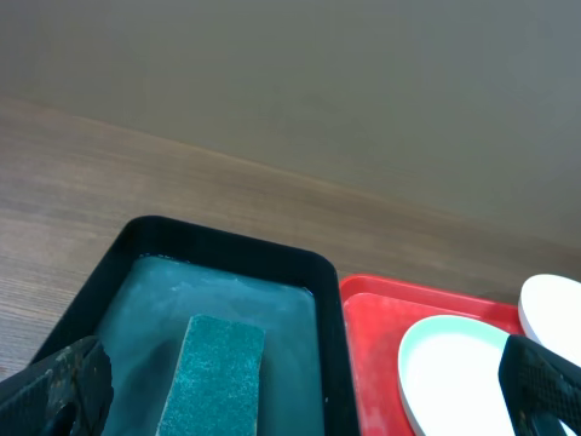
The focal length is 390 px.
If this image were rotated 180 degrees, which side of the green sponge would the gripper be on, right or left? Answer in JSON. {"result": "left"}
The tray at pixel column 386, row 303 sits toward which compass direction, east or west, if this photo was taken with the camera level and looking south? Answer in JSON. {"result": "west"}
If the tray at pixel column 386, row 303 must leave the photo by the nearest side, which way does it travel, right or left? Answer in JSON. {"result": "right"}
